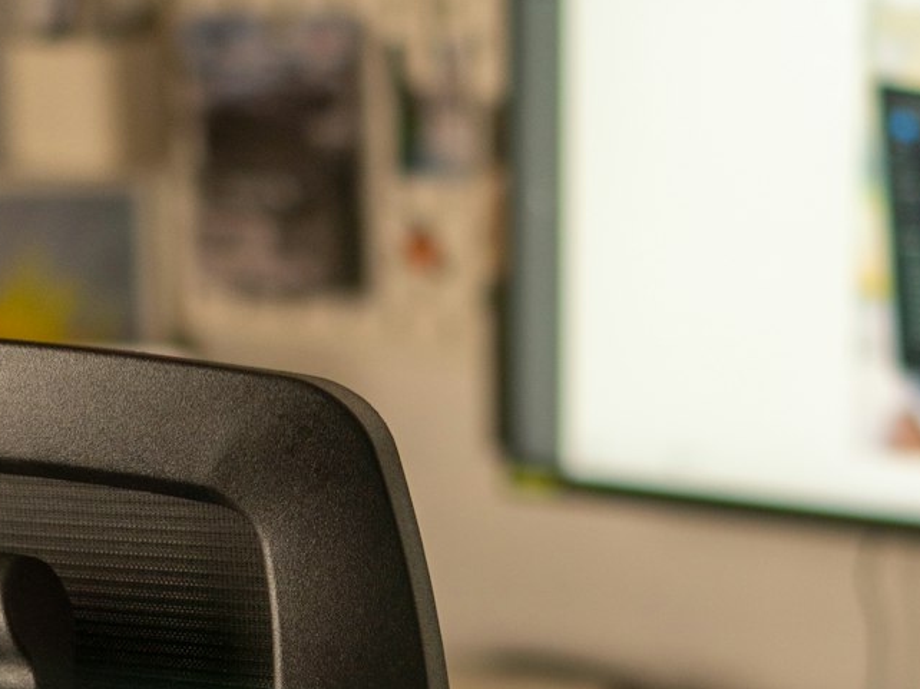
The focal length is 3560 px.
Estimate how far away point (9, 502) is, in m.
1.142
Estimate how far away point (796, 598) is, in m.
1.953
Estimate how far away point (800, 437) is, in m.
1.806
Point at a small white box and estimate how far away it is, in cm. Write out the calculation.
Pixel: (85, 102)
Endpoints: (5, 108), (166, 93)
Apparent size = √((166 − 5)² + (108 − 93)²) = 162 px
Physical size ≈ 9.2 cm
Depth = focal length × physical size / apparent size = 3560 × 9.2 / 162 = 202.2 cm
